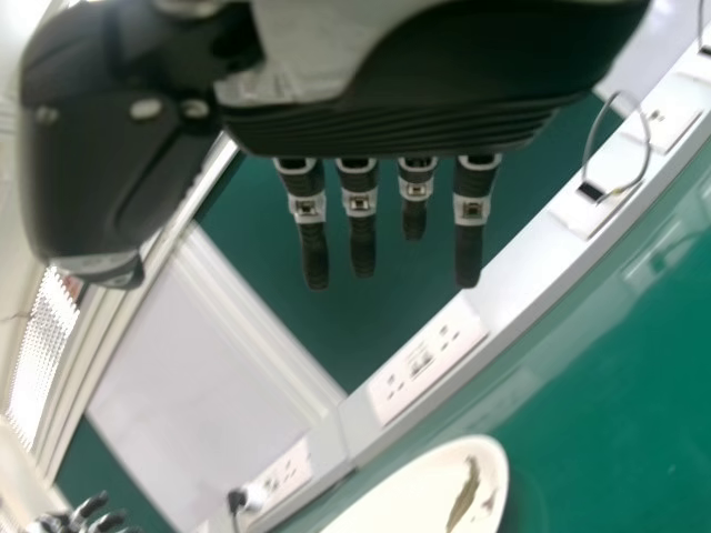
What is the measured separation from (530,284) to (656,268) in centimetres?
22.8

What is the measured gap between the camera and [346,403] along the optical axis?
2.124ft

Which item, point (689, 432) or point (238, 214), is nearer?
point (689, 432)

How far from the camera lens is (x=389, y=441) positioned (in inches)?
21.88

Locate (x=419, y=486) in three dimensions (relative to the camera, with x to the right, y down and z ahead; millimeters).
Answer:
(33, 179, 313)

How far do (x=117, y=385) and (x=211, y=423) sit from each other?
0.824 ft

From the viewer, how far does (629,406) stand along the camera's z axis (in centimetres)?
18.8

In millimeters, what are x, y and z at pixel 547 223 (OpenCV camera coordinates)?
(235, -61, 557)

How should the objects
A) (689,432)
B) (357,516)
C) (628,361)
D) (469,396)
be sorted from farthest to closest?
1. (469,396)
2. (357,516)
3. (628,361)
4. (689,432)

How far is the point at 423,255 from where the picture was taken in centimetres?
62.2

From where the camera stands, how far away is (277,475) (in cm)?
66.1

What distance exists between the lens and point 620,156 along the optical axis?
0.512m

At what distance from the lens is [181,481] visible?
0.785 metres

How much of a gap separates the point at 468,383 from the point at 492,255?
18.9 cm

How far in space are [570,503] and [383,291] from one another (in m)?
0.496

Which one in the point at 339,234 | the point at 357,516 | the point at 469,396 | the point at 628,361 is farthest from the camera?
the point at 339,234

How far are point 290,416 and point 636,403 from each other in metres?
0.627

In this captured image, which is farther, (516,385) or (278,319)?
(278,319)

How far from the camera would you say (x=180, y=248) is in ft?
2.323

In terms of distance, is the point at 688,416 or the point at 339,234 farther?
the point at 339,234

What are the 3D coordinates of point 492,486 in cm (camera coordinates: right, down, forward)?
(6.4, 12.5, 21.4)

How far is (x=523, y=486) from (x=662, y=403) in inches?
3.48

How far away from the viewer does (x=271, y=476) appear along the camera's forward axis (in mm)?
670
